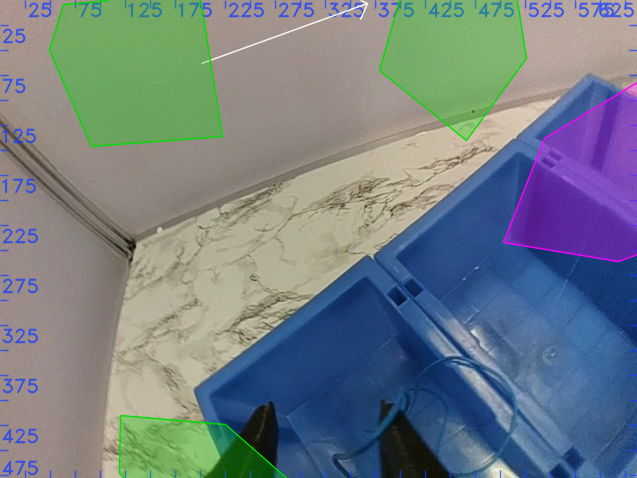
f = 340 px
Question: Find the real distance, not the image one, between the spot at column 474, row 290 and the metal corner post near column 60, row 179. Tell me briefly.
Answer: About 0.615 m apart.

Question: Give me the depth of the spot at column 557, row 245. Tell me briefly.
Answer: Approximately 0.240 m.

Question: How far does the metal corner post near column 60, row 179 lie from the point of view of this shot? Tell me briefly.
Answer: The metal corner post near column 60, row 179 sits about 0.433 m away.

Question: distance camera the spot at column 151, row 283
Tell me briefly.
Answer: The depth is 0.461 m.

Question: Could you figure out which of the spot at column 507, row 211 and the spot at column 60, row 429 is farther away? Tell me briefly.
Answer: My answer is the spot at column 60, row 429.

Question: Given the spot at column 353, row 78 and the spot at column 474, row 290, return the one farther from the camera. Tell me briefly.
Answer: The spot at column 353, row 78 is further.

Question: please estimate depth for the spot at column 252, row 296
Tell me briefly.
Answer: About 0.379 m.

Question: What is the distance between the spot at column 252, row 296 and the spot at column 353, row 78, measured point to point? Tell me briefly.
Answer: Just about 0.296 m.

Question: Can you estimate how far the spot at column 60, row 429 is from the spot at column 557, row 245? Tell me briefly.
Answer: It comes to 0.629 m.

